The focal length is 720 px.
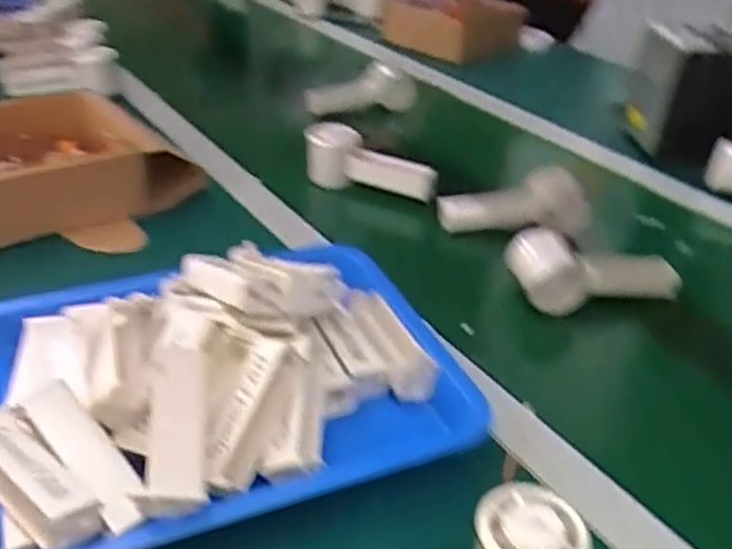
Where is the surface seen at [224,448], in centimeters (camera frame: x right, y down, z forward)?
(-8.8, 10.8, 44.9)

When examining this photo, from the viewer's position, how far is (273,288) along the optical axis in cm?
53.5

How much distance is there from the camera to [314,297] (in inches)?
21.95

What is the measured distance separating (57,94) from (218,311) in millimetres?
594

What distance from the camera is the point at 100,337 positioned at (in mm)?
520

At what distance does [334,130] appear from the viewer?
0.790 metres

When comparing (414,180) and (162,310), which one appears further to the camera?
(414,180)

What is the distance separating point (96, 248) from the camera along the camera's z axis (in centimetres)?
72.9

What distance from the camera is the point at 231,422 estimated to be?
0.456 m

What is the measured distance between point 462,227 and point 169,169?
31.3 cm

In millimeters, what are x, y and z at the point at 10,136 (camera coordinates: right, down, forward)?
(-387, -150, 782)

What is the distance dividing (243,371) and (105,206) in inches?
12.63

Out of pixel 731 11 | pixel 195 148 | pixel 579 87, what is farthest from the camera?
pixel 731 11

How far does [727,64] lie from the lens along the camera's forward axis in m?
0.865

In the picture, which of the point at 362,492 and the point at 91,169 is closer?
the point at 362,492

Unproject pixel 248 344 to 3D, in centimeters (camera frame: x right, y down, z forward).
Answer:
(-8.1, 4.9, 49.7)

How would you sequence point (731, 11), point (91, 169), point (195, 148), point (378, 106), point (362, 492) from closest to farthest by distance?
point (362, 492) < point (91, 169) < point (195, 148) < point (378, 106) < point (731, 11)

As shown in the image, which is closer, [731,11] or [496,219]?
[496,219]

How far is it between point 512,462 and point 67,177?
504mm

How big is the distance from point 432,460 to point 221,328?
174 mm

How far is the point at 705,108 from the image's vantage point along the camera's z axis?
89.9 centimetres

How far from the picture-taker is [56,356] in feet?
1.595

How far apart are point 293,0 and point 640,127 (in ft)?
1.942
